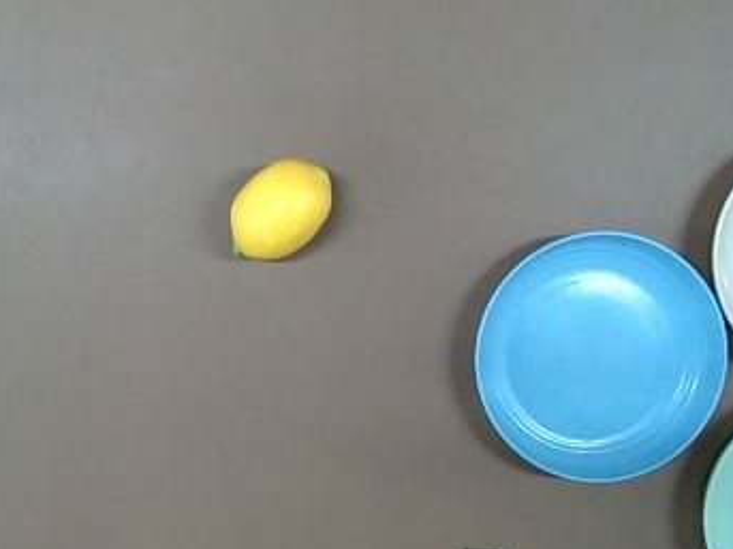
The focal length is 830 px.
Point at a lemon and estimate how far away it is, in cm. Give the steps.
Pixel: (278, 210)
Opposite edges: (231, 209), (330, 209)
Size in the image = 330 - 231 = 99 px
Actual size ≈ 7.3 cm
Depth = focal length × actual size / size in the image = 830 × 7.3 / 99 = 61.2 cm
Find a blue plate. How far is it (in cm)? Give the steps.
Pixel: (601, 338)
Opposite edges: (475, 357), (727, 357)
Size in the image = 727 - 475 = 252 px
Actual size ≈ 19.5 cm
Depth = focal length × actual size / size in the image = 830 × 19.5 / 252 = 64.2 cm
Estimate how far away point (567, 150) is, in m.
0.660
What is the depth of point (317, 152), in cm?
66.4
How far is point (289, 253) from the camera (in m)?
0.639
